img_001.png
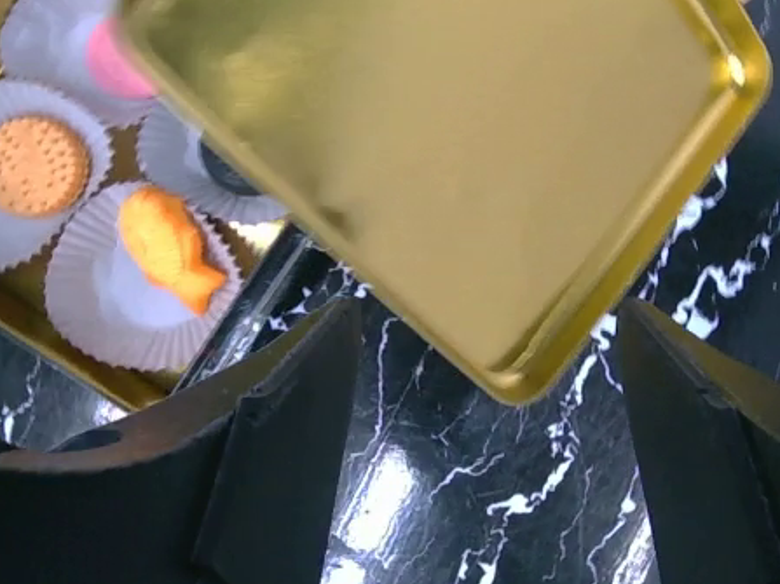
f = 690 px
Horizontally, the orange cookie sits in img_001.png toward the left.
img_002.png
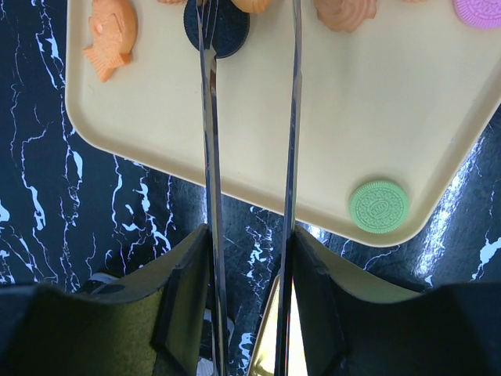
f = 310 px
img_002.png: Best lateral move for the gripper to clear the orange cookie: left.
